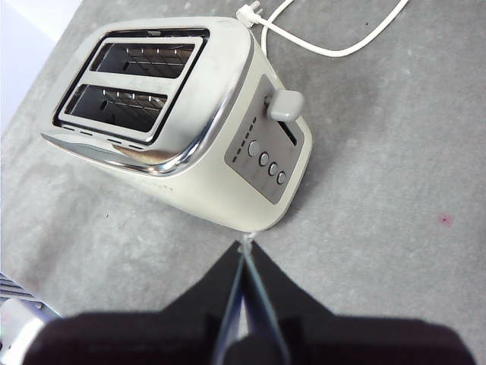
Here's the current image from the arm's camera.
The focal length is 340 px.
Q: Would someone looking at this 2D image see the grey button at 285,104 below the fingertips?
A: no
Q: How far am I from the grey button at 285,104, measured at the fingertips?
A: roughly 18.1 cm
